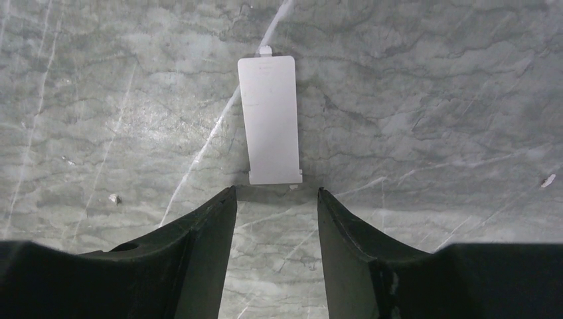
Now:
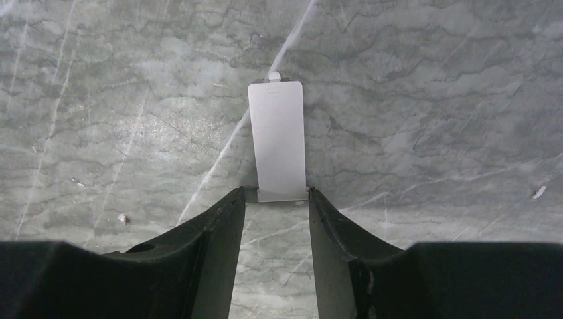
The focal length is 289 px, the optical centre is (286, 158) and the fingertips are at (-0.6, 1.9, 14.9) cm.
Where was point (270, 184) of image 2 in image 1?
[262, 166]
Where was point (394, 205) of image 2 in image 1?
[392, 191]
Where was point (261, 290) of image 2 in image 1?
[255, 276]
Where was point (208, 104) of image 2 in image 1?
[198, 79]
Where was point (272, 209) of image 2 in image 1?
[265, 192]
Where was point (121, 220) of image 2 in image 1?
[113, 200]
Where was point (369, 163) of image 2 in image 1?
[366, 146]
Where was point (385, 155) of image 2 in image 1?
[383, 138]
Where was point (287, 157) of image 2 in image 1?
[279, 137]
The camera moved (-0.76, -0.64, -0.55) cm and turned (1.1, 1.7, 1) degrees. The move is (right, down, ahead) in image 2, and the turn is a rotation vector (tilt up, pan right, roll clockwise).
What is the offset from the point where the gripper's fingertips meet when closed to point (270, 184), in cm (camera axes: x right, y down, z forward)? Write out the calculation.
Same point in image 1: (262, 166)
Lens distortion: small
Corrected for the turn = (262, 166) rotated by (-1.1, -1.7, -1) degrees = (254, 172)
Shift in x = 254 − 270 = -16 px
Pixels from centre = 254 − 286 = -32 px
Depth = (focal length × move right − pixels from centre × move ahead) ÷ shift = (289 × (-0.76) − (-32) × (-0.55)) ÷ (-16) = (-219.64 − 17.6) ÷ (-16) = -237.24 ÷ (-16) = 14.8 cm
Right of the camera = (x − centre x) × depth ÷ focal length = (270 − 286) × 14.8 ÷ 289 = -0.8 cm
Down from the camera = (y − centre y) × depth ÷ focal length = (184 − 158) × 14.8 ÷ 289 = 1.3 cm
Offset = (right, down, depth) − fingertips = (-0.8, 1.3, 14.8) − (-0.6, 1.9, 14.9) = (-0.2, -0.6, -0.1) cm
If I closed now, would that point be between the fingertips? yes
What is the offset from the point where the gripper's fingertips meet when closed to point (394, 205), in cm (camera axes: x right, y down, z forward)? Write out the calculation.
Same point in image 1: (392, 191)
Lens distortion: small
Corrected for the turn = (392, 191) rotated by (-1.1, -1.7, -1) degrees = (383, 194)
Shift in x = 383 − 394 = -11 px
Pixels from centre = 383 − 286 = 97 px
Depth = (focal length × move right − pixels from centre × move ahead) ÷ shift = (289 × (-0.76) − 97 × (-0.55)) ÷ (-11) = (-219.64 − (-53.35)) ÷ (-11) = -166.29 ÷ (-11) = 15.1 cm
Right of the camera = (x − centre x) × depth ÷ focal length = (394 − 286) × 15.1 ÷ 289 = 5.6 cm
Down from the camera = (y − centre y) × depth ÷ focal length = (205 − 158) × 15.1 ÷ 289 = 2.5 cm
Offset = (right, down, depth) − fingertips = (5.6, 2.5, 15.1) − (-0.6, 1.9, 14.9) = (6.2, 0.6, 0.2) cm
If I closed now, would that point be between the fingertips? no
